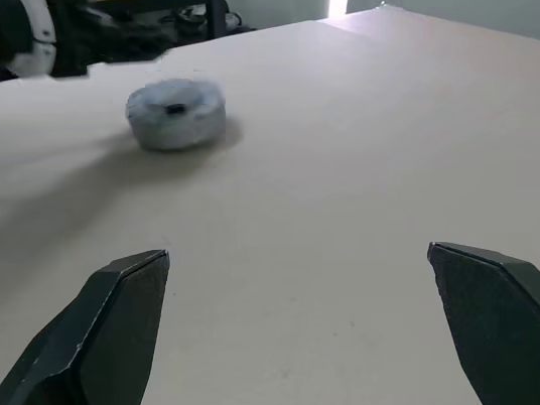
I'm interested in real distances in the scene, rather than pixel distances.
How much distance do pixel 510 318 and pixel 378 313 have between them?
0.509ft

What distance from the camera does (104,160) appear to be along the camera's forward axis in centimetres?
37.0

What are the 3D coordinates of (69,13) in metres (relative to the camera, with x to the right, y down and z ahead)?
(-0.146, -0.138, 0.285)

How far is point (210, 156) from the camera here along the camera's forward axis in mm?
373

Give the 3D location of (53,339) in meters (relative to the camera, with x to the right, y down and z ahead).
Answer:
(-0.034, 0.021, 0.060)

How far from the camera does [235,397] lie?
18.3cm

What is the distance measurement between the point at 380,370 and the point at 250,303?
7.8cm

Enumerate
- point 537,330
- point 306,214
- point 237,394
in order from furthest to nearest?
point 306,214
point 237,394
point 537,330

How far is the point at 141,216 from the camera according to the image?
300mm

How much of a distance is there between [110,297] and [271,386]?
5.58 inches

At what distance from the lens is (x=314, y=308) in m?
0.225

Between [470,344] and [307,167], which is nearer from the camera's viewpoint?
[470,344]

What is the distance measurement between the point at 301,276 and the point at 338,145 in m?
0.180

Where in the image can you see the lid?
(176, 115)

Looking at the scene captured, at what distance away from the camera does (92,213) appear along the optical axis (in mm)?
305

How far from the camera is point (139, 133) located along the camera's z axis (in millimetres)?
361

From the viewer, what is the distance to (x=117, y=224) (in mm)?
292

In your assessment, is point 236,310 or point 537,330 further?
point 236,310
